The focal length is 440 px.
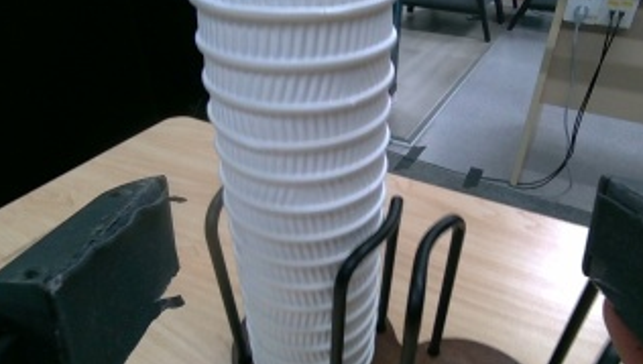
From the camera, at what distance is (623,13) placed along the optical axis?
1.139 meters

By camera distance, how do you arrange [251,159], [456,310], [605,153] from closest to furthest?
1. [251,159]
2. [456,310]
3. [605,153]

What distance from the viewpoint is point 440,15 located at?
3579mm

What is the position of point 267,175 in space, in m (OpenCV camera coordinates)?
(-0.021, -0.003, 0.173)

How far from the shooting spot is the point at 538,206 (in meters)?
1.495

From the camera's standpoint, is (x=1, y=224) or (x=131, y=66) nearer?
(x=1, y=224)

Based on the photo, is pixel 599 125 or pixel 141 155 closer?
pixel 141 155

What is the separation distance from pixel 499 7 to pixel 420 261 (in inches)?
145.82

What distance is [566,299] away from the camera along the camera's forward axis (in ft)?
1.083

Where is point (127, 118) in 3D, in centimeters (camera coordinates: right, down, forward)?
(-55.1, -18.1, 127.7)

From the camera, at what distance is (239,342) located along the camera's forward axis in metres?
0.273

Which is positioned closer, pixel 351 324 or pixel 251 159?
pixel 251 159

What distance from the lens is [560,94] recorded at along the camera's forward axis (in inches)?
52.33

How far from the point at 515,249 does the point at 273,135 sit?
0.960 feet

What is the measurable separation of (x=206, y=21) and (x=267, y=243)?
9.4 centimetres

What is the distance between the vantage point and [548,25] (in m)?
3.291

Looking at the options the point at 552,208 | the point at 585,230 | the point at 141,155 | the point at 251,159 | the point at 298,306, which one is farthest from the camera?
the point at 552,208

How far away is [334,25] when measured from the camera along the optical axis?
0.142 m

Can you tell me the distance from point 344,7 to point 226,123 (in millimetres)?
63

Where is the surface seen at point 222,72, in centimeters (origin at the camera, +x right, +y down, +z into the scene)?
(-3.5, -3.9, 15.9)

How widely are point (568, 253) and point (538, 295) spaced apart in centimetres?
6.3

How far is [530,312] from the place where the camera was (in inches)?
12.66

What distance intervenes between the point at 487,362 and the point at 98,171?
1.387 ft
